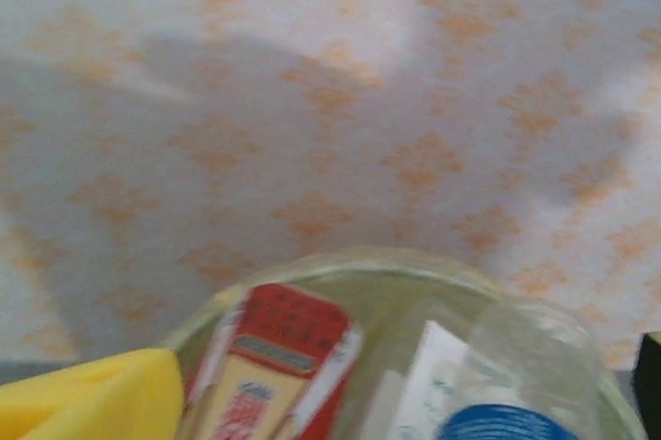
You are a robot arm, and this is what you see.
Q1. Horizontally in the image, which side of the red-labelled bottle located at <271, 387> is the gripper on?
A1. right

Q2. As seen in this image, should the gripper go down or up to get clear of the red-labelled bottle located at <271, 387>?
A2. up

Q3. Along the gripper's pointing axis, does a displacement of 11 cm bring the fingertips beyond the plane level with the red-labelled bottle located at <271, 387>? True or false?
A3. true

